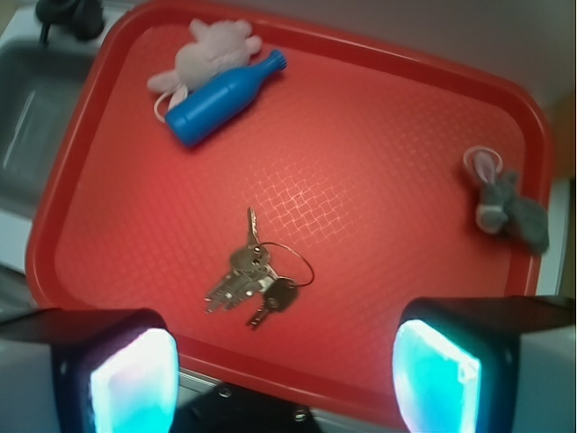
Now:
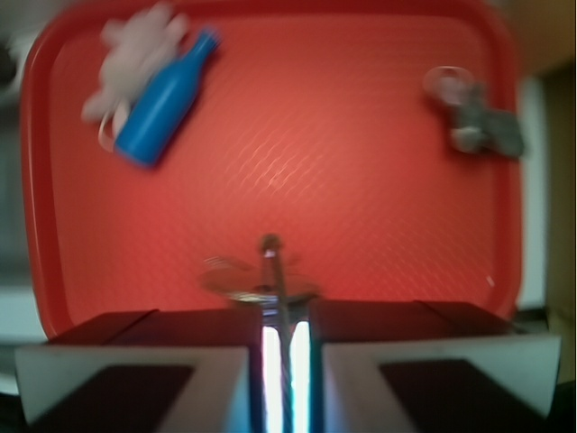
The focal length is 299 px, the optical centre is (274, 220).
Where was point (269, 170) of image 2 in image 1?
[293, 188]
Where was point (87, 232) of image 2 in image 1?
[106, 189]
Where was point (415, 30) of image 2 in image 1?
[465, 108]
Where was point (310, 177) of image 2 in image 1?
[330, 207]
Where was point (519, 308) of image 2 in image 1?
hidden
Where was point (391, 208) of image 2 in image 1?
[400, 263]
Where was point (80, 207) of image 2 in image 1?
[109, 164]
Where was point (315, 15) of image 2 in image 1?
[377, 69]
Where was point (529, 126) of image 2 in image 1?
[555, 227]
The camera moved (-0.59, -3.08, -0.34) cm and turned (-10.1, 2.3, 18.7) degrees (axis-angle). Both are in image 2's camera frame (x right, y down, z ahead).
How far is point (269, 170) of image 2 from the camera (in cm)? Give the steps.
Match in image 1: (293, 188)
Lens distortion: small
Corrected for the turn = (293, 188) rotated by (10.1, -2.3, -18.7) degrees = (261, 131)
Disparity in y = 131 - 170 = -39 px
Pixels from centre = 131 - 220 = -89 px
Depth = (focal length * move down - pixels from centre * move ahead) / disparity = (299 * (-3.08) - (-89) * (-0.34)) / (-39) = (-920.92 - 30.26) / (-39) = -951.18 / (-39) = 24.4 cm
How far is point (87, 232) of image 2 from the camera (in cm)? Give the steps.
Match in image 1: (106, 189)
Lens distortion: small
Corrected for the turn = (106, 189) rotated by (10.1, -2.3, -18.7) degrees = (77, 195)
Disparity in y = 195 - 232 = -37 px
Pixels from centre = 195 - 220 = -25 px
Depth = (focal length * move down - pixels from centre * move ahead) / disparity = (299 * (-3.08) - (-25) * (-0.34)) / (-37) = (-920.92 - 8.5) / (-37) = -929.42 / (-37) = 25.1 cm
